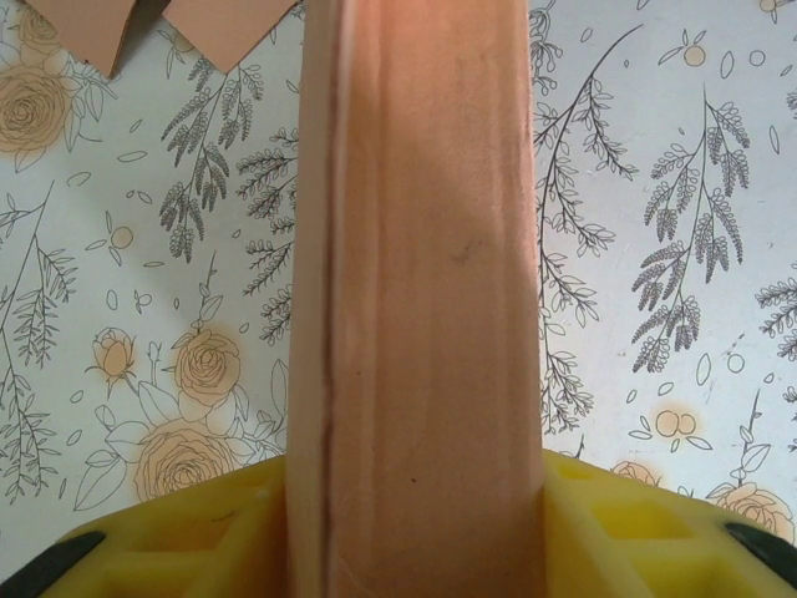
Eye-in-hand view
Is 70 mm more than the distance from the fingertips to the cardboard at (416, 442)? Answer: yep
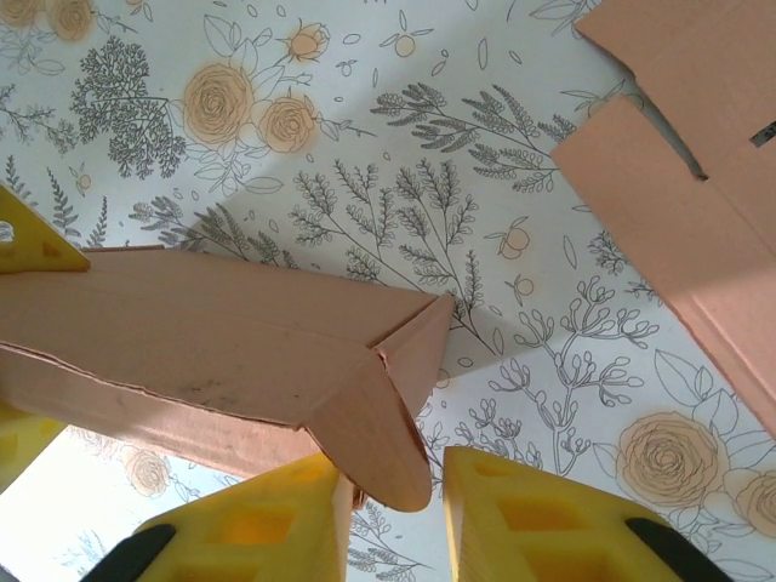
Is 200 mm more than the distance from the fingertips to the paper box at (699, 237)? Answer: yep
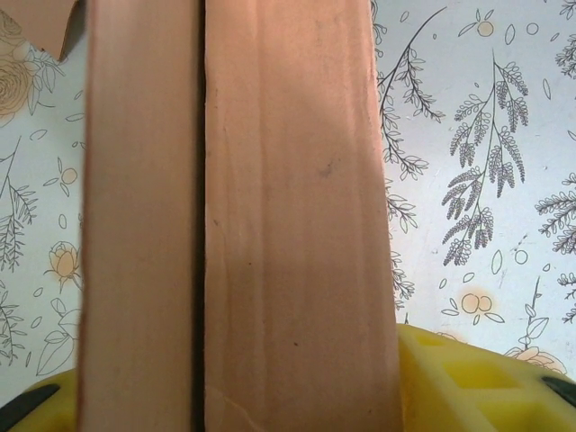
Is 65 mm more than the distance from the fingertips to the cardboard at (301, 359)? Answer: yep
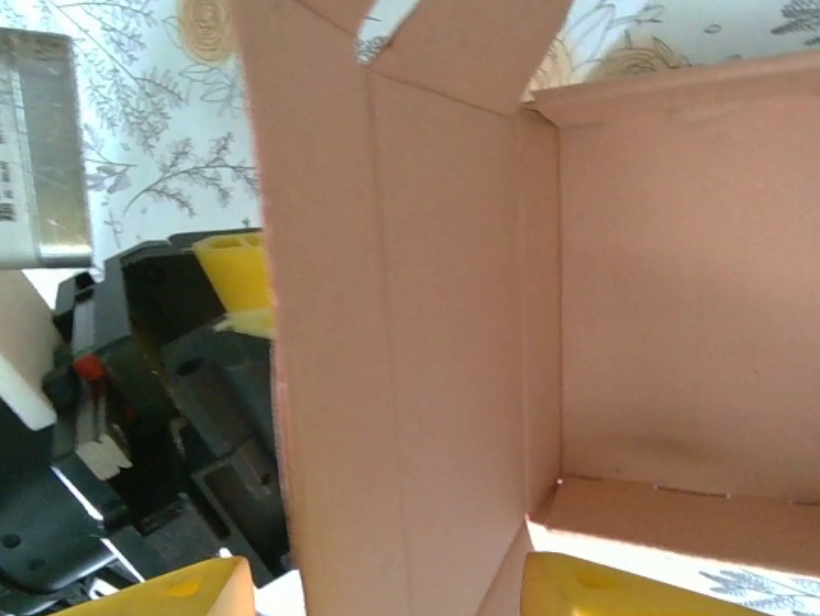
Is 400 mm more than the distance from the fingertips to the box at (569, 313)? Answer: yep
